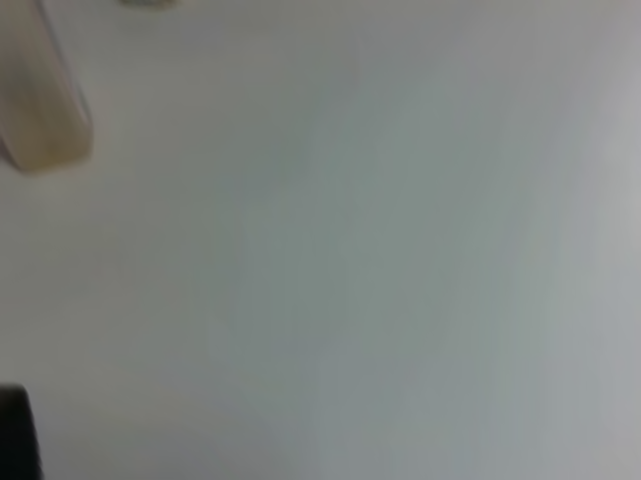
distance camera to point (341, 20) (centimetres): 50.3
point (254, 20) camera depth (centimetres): 50.4
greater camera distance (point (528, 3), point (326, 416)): point (528, 3)
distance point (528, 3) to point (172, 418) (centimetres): 32.3
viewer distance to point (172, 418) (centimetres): 35.6
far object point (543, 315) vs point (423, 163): point (423, 163)
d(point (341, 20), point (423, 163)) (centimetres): 11.9
